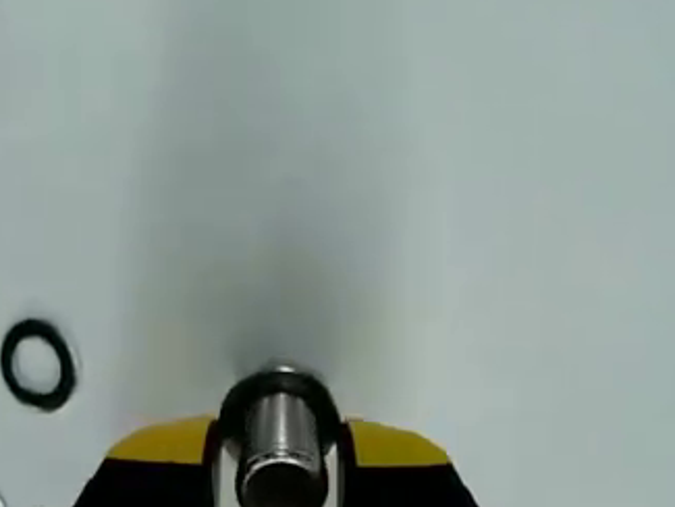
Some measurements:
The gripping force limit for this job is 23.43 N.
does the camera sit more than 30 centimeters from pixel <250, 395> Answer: no
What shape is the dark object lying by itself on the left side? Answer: A round ring
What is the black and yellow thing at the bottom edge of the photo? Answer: The gripper's jaws
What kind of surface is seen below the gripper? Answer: It is a plain, smooth, pale grey or white surface.
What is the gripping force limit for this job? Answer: The gripping force limit is 23.43 N.
